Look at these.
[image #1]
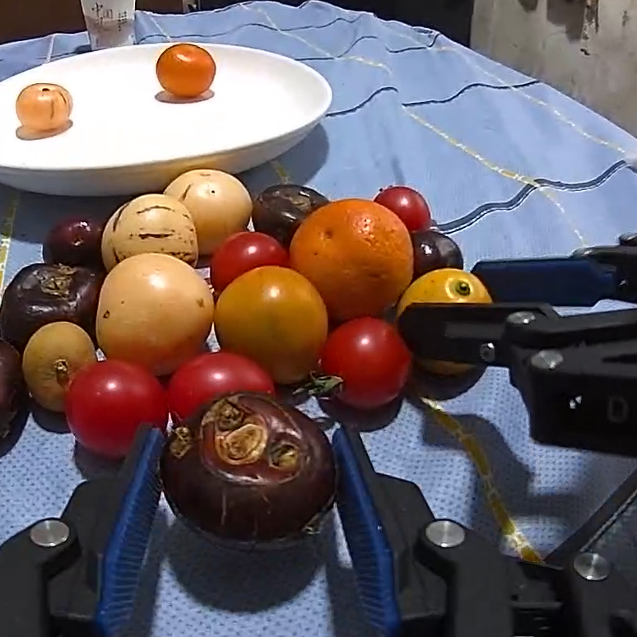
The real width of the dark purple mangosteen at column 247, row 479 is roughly 0.038 m.
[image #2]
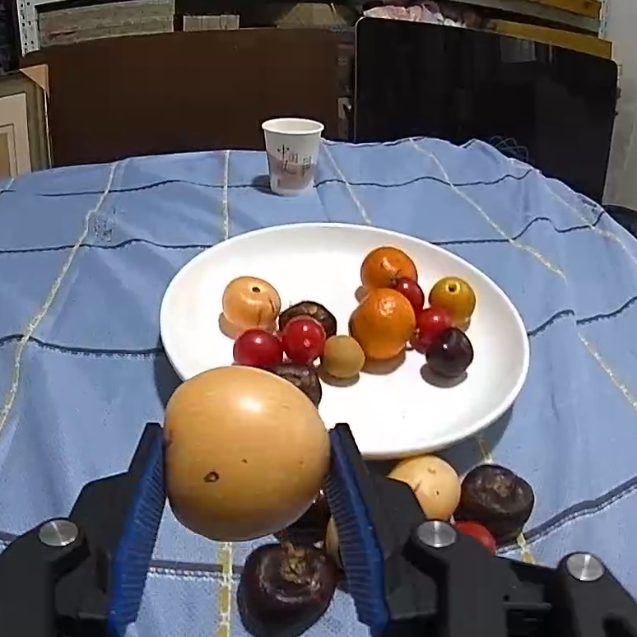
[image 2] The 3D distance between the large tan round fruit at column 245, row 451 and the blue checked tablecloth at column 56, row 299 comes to 0.359 m.
